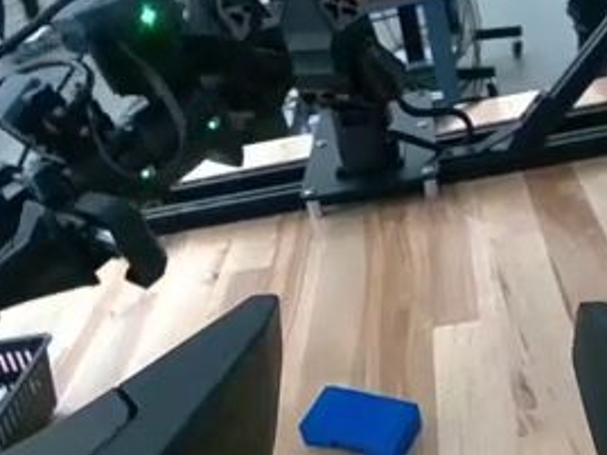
Give an estimate of the overall length of the blue block located at (366, 424).
Somewhere around 2.4 inches.
Tell me the distance from the camera to the blue block located at (366, 424).
It's 15.9 inches away.
Ignore everything else; how wide is the blue block located at (366, 424)?
roughly 1.3 inches
